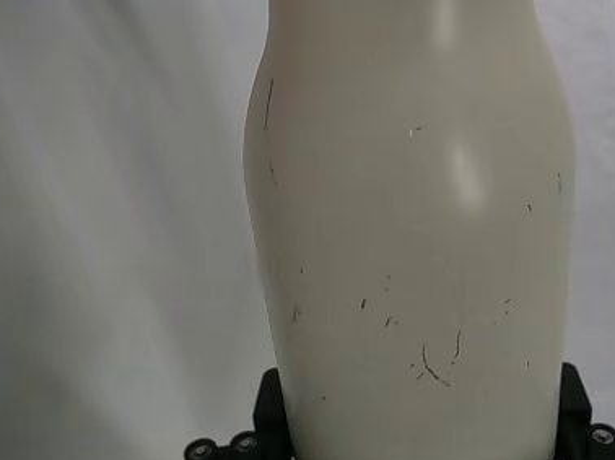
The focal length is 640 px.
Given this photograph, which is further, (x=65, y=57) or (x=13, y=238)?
(x=65, y=57)

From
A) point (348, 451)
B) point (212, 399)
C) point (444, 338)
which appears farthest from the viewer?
point (212, 399)

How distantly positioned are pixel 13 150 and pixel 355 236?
93 millimetres

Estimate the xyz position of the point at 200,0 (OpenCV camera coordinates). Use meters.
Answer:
(-0.048, -0.104, 0.292)

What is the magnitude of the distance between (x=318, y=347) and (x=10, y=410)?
72mm

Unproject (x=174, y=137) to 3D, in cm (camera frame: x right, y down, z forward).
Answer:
(-4.9, -3.5, 24.9)

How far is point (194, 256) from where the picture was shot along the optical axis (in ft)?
0.829

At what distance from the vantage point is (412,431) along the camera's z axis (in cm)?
13.8

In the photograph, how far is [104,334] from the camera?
0.190 m

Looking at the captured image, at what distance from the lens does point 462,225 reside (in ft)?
0.368

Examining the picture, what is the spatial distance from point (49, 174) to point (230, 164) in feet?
0.470

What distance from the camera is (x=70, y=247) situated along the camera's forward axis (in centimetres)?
17.9

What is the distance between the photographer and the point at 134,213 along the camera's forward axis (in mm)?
213

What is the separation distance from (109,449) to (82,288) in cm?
4.4

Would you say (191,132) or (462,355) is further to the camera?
(191,132)

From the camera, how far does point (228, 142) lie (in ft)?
1.035

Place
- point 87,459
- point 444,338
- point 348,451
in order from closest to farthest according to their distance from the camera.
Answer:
point 444,338 < point 348,451 < point 87,459

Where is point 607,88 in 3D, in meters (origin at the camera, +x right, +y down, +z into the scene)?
(0.287, -0.135, 0.574)

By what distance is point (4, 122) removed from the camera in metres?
0.161

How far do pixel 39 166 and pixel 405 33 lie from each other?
0.108 m

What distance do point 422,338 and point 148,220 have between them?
0.123 m

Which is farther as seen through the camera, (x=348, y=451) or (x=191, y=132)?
(x=191, y=132)

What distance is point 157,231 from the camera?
226mm
